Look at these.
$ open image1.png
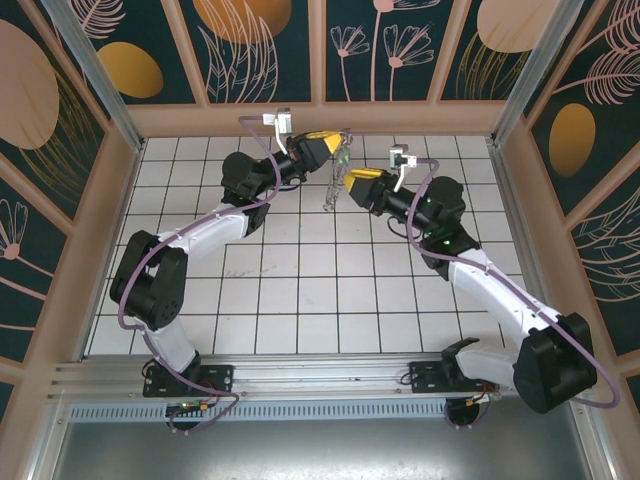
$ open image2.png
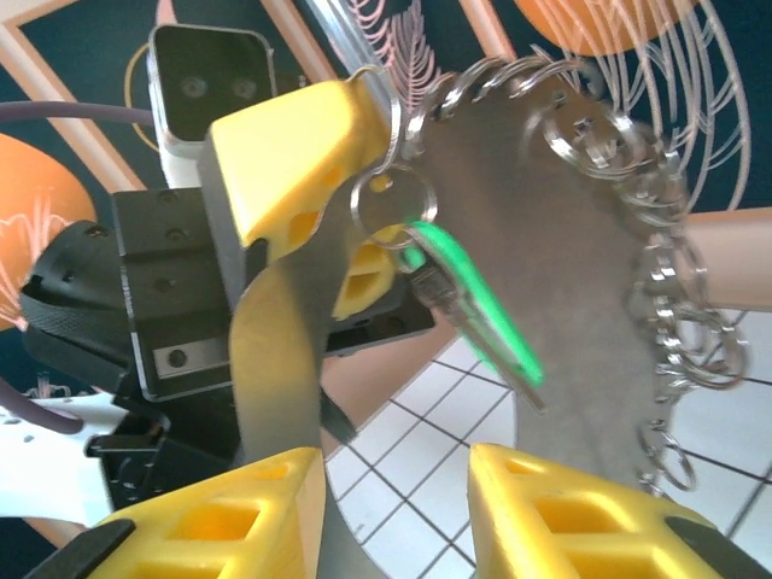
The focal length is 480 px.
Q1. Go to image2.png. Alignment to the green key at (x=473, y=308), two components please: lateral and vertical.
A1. 1.7 centimetres right, 2.4 centimetres up.

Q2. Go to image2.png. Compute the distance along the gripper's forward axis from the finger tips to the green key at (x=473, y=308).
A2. 2.3 centimetres.

